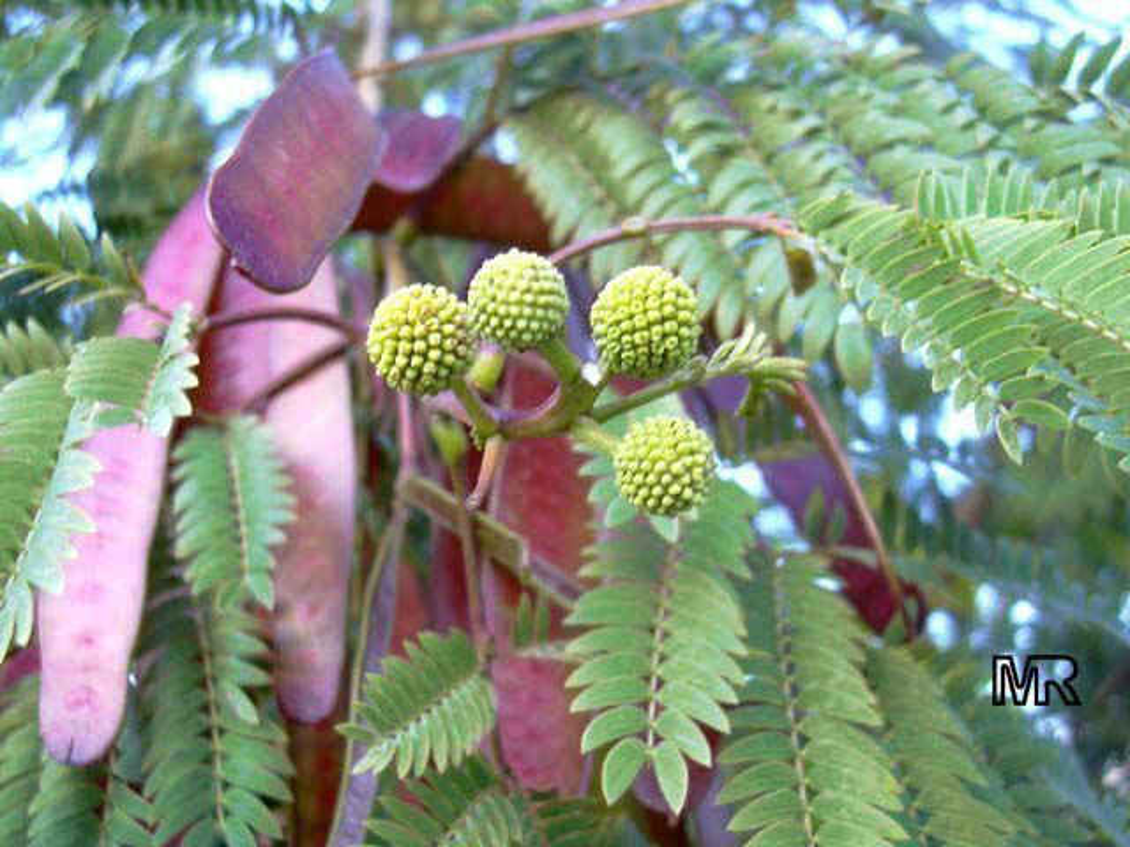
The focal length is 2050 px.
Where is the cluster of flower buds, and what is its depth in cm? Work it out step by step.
Position in the image: (537, 322)
Opposite edges: (392, 293), (710, 442)
Size in the image = sqrt((710 - 392)^2 + (442 - 293)^2) = 351 px
Real size: about 6.0 cm
Depth = focal length * real size / size in the image = 2050 * 6.0 / 351 = 35.0 cm
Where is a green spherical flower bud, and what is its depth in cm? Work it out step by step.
Position in the image: (421, 339)
Opposite edges: (417, 284), (424, 394)
Size in the image = sqrt((424 - 417)^2 + (394 - 284)^2) = 110 px
Real size: about 1.9 cm
Depth = focal length * real size / size in the image = 2050 * 1.9 / 110 = 35.4 cm
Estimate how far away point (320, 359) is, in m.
0.452
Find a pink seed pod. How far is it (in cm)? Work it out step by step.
Position in the image: (119, 533)
Opposite edges: (60, 761), (198, 194)
Size in the image = sqrt((198 - 60)^2 + (761 - 194)^2) = 584 px
Real size: about 10.7 cm
Depth = focal length * real size / size in the image = 2050 * 10.7 / 584 = 37.6 cm
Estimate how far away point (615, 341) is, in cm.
35.0
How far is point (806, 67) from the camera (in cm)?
47.4
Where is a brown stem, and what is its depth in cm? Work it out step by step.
Position in the image: (853, 489)
Opposite edges: (798, 383), (913, 637)
Size in the image = sqrt((913 - 798)^2 + (637 - 383)^2) = 279 px
Real size: about 5.7 cm
Depth = focal length * real size / size in the image = 2050 * 5.7 / 279 = 41.9 cm
